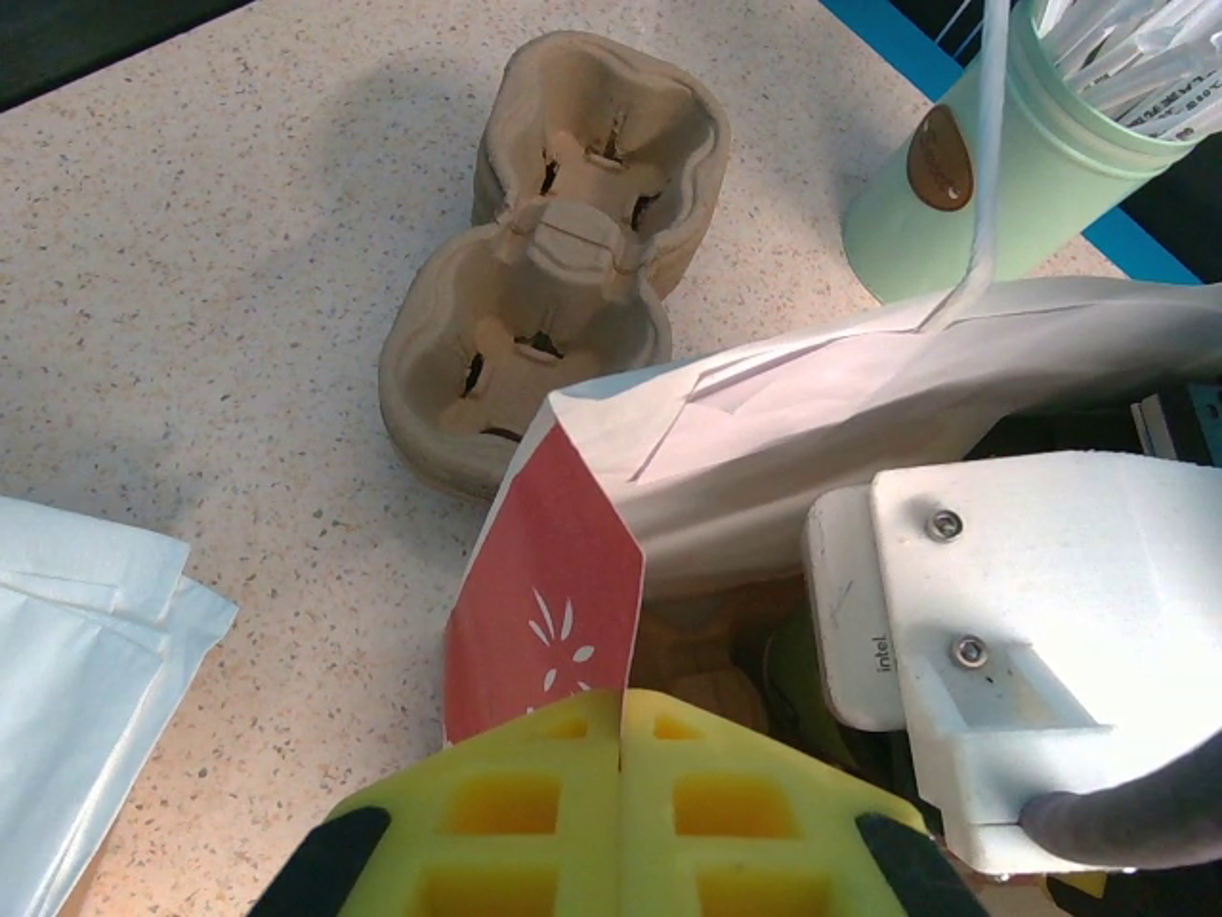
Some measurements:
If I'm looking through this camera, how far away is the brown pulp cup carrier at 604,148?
36.2cm
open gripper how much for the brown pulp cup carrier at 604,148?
8.9cm
